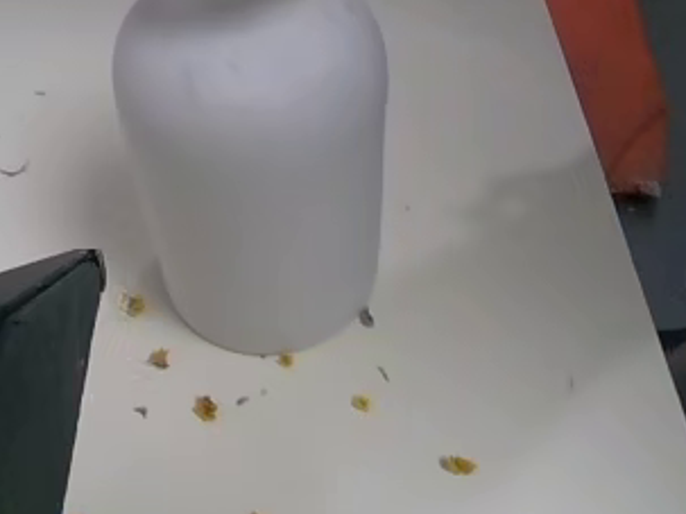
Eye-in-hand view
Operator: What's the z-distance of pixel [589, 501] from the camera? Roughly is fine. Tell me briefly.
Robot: In camera coordinates, pixel [589, 501] has a depth of 265 mm.
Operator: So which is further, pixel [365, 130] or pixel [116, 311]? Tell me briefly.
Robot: Between pixel [365, 130] and pixel [116, 311], the object deeper in the scene is pixel [116, 311].
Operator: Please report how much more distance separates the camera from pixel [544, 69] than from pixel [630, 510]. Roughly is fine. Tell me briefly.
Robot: Taking pixel [630, 510] as the reference, pixel [544, 69] is farther away by 124 mm.
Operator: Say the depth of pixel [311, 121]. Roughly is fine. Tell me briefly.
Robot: From where the picture was taken, pixel [311, 121] is about 229 mm away.
